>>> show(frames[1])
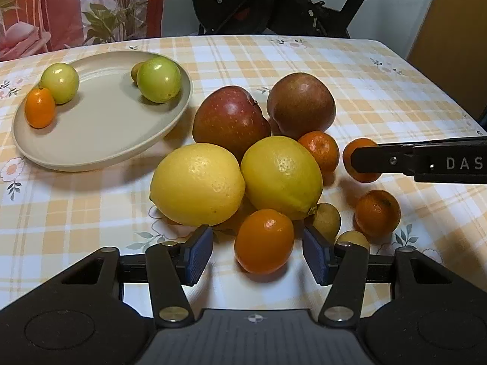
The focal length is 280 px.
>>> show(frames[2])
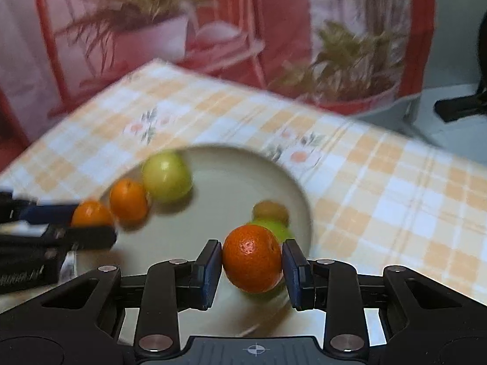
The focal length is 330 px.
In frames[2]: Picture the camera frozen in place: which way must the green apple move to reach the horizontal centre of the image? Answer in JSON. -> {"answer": "right"}
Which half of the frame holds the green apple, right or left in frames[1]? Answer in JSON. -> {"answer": "left"}
